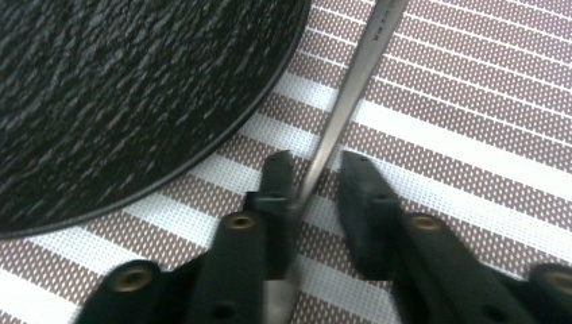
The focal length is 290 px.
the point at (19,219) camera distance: 9 cm
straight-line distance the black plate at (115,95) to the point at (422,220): 11 cm
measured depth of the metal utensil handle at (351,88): 12 cm
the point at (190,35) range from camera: 12 cm
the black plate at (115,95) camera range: 11 cm
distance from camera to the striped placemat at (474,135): 12 cm
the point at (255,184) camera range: 11 cm
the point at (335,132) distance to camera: 10 cm
